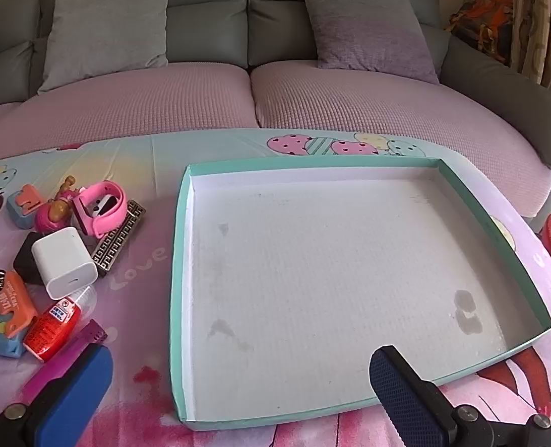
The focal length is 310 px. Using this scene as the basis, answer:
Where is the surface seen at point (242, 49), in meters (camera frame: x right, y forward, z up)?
(-0.090, 0.887, 0.569)

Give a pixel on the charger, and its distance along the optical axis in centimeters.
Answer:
(63,269), 17.8 centimeters

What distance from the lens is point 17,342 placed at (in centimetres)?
15.5

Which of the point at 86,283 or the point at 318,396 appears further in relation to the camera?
the point at 86,283

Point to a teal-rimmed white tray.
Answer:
[342, 303]

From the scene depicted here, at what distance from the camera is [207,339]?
19.2cm

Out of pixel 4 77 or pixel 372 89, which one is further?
pixel 4 77

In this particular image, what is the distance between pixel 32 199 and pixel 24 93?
3.082ft

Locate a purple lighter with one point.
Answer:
(66, 361)

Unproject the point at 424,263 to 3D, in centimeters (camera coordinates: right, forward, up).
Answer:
(13.2, 24.9, -3.2)

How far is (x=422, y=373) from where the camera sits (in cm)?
17.8

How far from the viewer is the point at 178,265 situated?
0.20 metres

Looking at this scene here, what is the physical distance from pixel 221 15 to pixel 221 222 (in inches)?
34.82

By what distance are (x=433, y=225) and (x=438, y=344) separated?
0.13 metres

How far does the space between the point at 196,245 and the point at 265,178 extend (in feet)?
0.34

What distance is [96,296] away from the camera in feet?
0.69

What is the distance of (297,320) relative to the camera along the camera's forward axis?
206mm

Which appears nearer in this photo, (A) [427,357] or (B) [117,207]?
(A) [427,357]

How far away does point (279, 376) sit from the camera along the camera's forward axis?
0.577 feet

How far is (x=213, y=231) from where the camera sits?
0.26m
